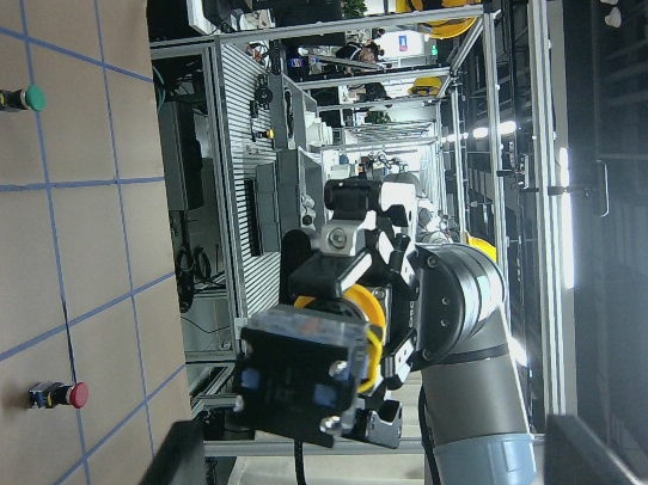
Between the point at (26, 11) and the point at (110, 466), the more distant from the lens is the point at (110, 466).
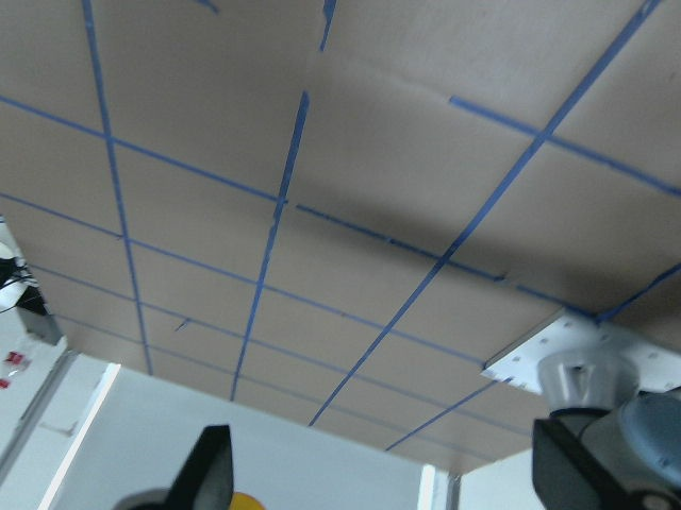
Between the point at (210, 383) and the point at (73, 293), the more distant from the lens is the point at (210, 383).
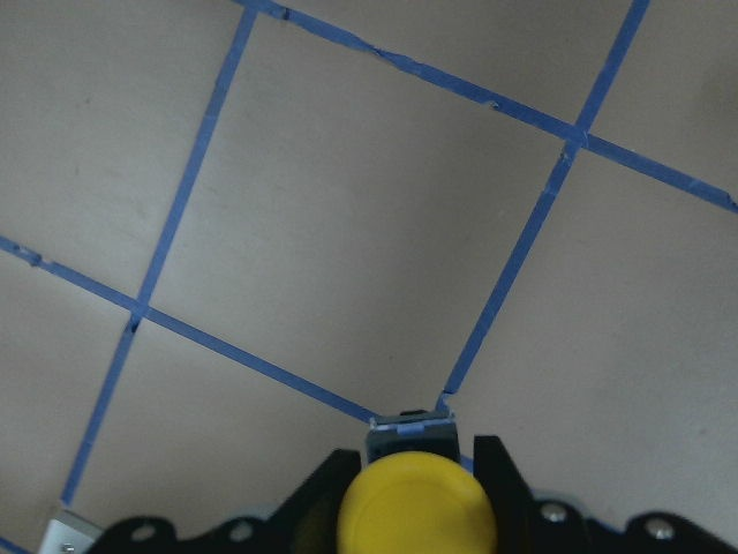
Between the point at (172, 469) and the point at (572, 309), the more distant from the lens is the point at (172, 469).
